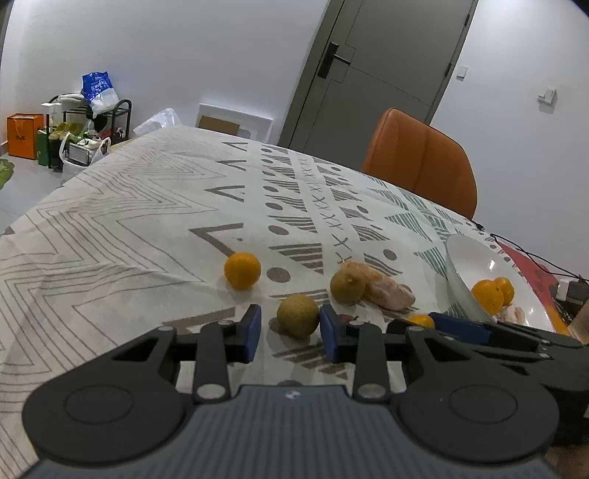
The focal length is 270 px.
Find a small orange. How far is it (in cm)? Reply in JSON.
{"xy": [242, 270], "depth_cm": 17.9}
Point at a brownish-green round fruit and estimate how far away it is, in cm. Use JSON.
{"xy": [297, 315], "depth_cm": 15.3}
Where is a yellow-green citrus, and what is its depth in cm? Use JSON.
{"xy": [347, 287], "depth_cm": 19.9}
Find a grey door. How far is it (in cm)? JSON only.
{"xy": [372, 74], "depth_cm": 136.2}
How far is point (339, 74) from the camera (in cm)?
136.8
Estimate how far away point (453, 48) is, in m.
1.207
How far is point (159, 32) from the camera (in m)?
1.117
